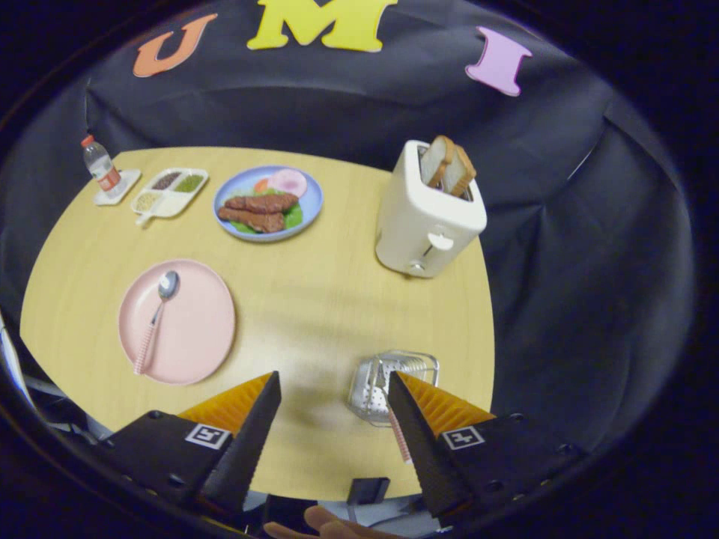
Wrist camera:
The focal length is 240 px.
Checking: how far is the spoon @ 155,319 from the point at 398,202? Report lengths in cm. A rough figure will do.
42 cm
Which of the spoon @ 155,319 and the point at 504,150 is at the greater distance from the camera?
the point at 504,150
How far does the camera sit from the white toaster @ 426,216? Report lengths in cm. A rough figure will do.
29 cm
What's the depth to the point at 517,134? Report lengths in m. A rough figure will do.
0.48 m
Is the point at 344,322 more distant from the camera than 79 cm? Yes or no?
no
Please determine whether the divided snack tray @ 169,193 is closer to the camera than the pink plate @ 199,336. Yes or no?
no
